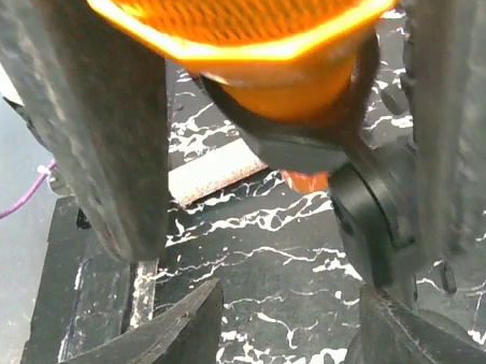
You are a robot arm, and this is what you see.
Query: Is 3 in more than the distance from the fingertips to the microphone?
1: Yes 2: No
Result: 2
